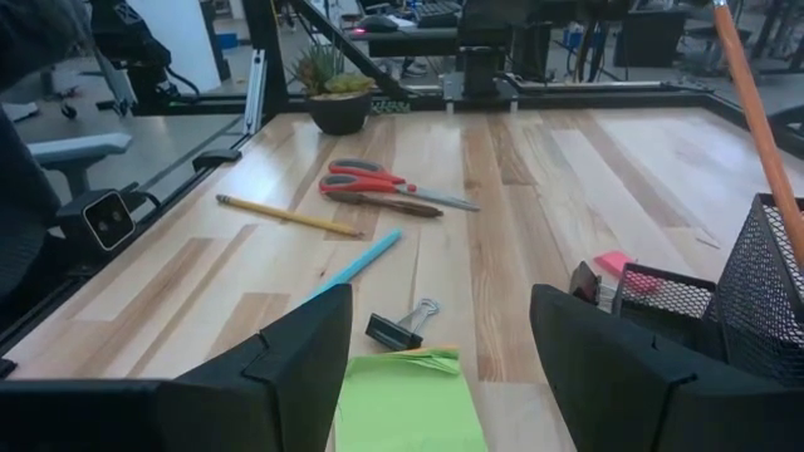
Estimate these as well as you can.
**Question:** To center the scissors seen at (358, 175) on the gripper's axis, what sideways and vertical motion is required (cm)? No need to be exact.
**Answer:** 6 cm left, then 5 cm down.

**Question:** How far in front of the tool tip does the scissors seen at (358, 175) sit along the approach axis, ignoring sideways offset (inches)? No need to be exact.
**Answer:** 14 in.

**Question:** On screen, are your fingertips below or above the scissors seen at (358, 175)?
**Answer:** Below.

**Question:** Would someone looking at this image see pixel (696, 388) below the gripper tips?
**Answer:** Yes.

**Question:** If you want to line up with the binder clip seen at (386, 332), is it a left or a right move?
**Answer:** Left.

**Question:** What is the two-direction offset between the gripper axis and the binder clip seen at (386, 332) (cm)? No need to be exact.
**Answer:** 2 cm left, then 10 cm down.

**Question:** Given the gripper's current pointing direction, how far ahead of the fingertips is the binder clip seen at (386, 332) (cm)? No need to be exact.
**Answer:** 13 cm.

